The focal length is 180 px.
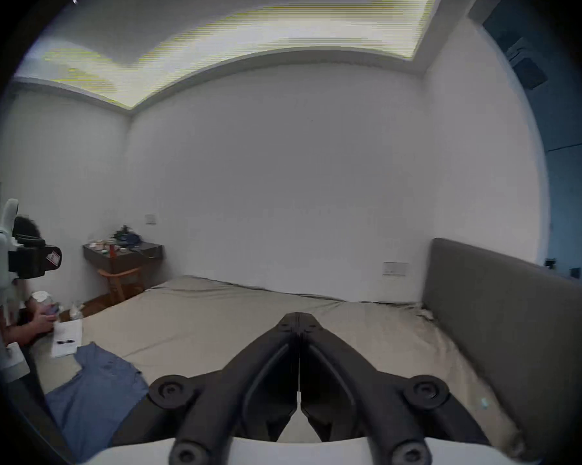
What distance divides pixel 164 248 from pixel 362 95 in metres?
2.129

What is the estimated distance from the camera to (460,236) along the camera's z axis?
0.978m

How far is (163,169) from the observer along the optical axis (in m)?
1.430

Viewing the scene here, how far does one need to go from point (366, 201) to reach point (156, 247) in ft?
5.967

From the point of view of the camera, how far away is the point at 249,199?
4.197 feet

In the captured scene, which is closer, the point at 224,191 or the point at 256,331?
the point at 256,331

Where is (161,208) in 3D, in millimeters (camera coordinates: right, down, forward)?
(-1230, -233, 1474)

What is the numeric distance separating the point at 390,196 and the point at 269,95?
1168 millimetres

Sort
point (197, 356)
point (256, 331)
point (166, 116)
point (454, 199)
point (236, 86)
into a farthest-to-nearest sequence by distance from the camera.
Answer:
point (166, 116) > point (236, 86) > point (454, 199) > point (256, 331) > point (197, 356)

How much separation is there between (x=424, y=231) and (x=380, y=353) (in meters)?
0.860

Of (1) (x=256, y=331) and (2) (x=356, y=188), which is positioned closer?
(1) (x=256, y=331)

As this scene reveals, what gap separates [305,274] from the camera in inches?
49.37

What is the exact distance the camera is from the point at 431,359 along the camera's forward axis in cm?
52.1

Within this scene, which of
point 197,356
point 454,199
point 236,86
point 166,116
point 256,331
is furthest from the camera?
point 166,116

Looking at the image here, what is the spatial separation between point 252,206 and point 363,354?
1.119 m

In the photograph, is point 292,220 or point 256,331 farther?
point 292,220

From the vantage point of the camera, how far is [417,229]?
106.3cm

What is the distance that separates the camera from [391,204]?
1092 millimetres

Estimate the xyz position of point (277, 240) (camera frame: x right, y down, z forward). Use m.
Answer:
(-0.091, 0.058, 1.269)

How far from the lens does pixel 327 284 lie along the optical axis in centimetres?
122.9

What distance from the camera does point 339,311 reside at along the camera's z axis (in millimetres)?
1047

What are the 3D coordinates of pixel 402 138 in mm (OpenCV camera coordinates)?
(767, -665, 1024)

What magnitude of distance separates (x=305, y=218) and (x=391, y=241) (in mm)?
602
